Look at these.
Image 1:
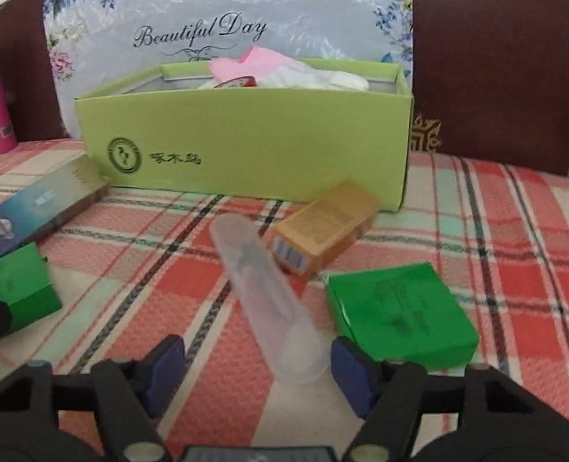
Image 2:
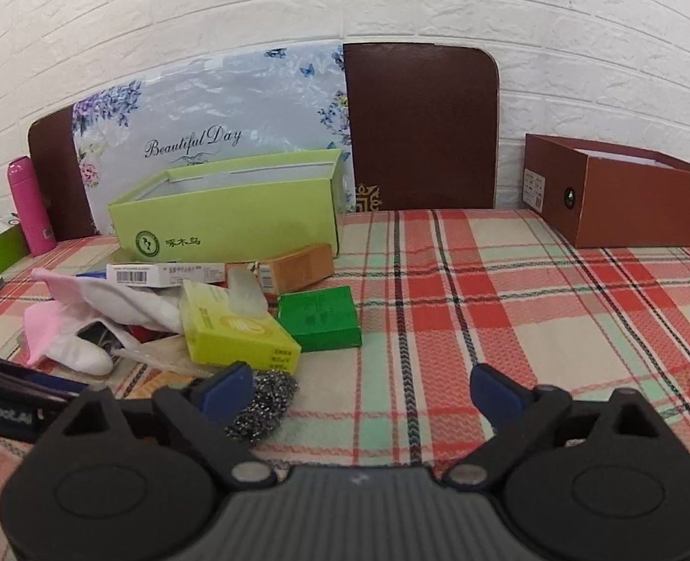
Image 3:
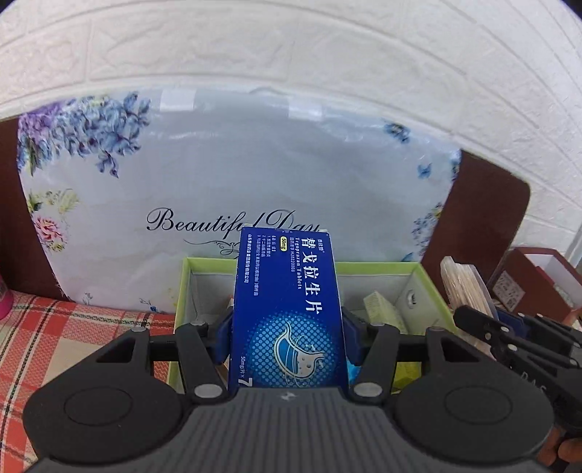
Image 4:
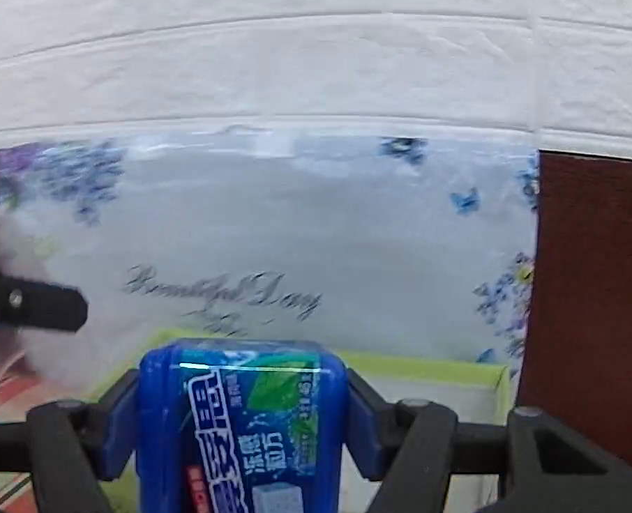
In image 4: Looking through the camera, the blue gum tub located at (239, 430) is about 4.5 inches away.
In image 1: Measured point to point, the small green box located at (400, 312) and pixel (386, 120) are 5.2 inches apart.
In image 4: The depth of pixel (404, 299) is 14.6 inches.
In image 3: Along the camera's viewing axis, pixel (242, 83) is 8.0 inches out.
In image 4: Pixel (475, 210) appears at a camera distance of 13.4 inches.
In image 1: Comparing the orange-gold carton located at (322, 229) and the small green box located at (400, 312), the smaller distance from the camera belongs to the small green box.
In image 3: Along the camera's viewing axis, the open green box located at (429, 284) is 11.5 inches out.
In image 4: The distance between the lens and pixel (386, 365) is 14.8 inches.
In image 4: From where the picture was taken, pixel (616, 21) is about 11.5 inches away.
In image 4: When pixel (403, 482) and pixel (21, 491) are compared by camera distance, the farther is pixel (21, 491).
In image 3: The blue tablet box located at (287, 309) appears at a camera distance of 4.8 inches.
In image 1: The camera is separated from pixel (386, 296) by 7.2 inches.
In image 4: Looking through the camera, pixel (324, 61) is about 14.2 inches away.
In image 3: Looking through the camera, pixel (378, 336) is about 3.6 inches away.
